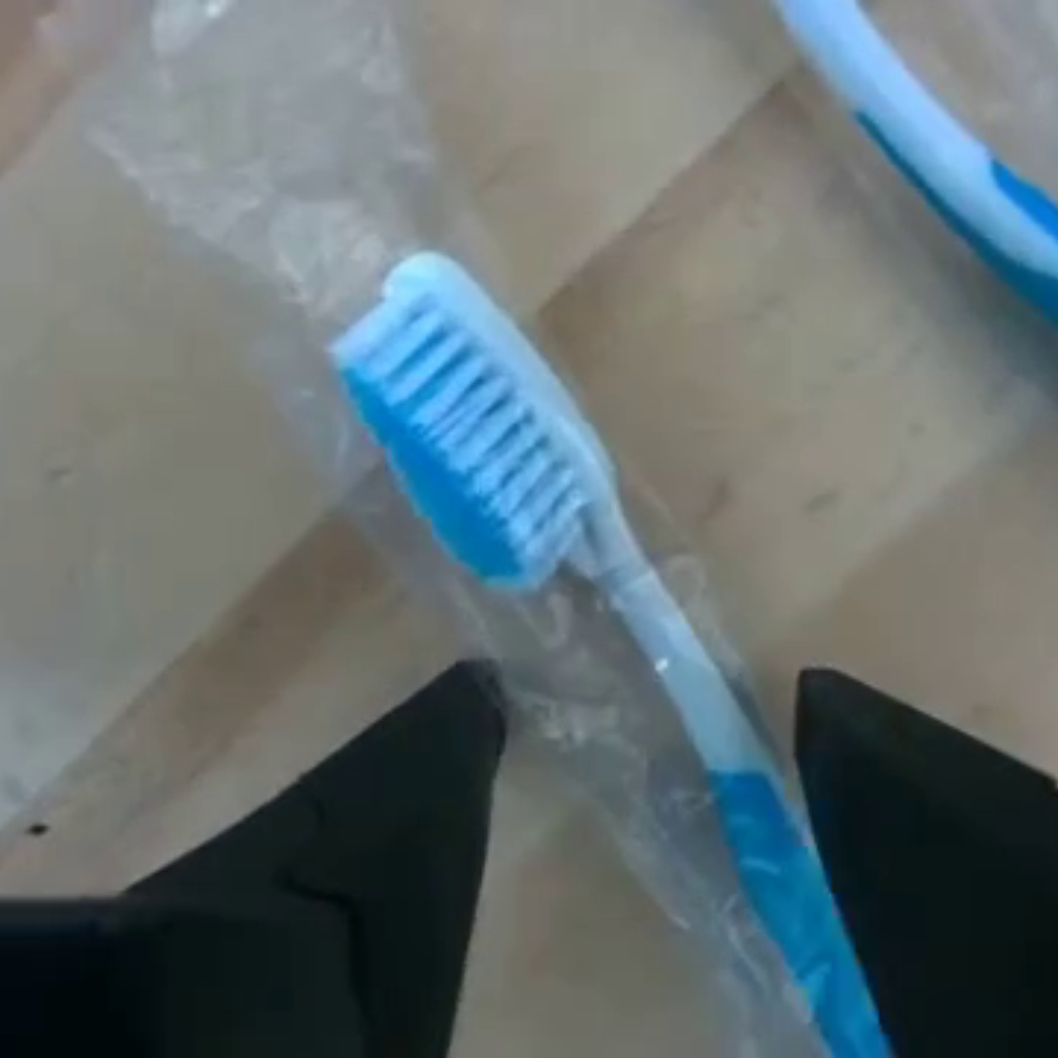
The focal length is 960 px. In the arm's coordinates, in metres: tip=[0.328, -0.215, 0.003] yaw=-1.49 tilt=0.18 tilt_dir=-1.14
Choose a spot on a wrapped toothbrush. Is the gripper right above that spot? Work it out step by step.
Wrapped toothbrush: pixel (551, 589)
Going straight down, the gripper lands at: (645, 704)
Error right in the picture: about -0.013 m
Error up in the picture: about 0.019 m
Picture right, in the arm's axes = (cos(yaw), sin(yaw)) = (cos(-1.49), sin(-1.49)) = (0.081, -0.997)
Picture up, in the arm's axes = (-sin(yaw), cos(yaw)) = (0.997, 0.081)
Move = error right * picture right + error up * picture up = -0.013 * (0.081, -0.997) + 0.019 * (0.997, 0.081) = (0.018, 0.014) m
New position = tip + move = (0.328, -0.215) + (0.018, 0.014) = (0.346, -0.201) m
Distance to move = sqrt(0.018^2 + 0.014^2) = 0.023 m
Lined up (within 0.02 m)? 0.023 >= 0.02, so no
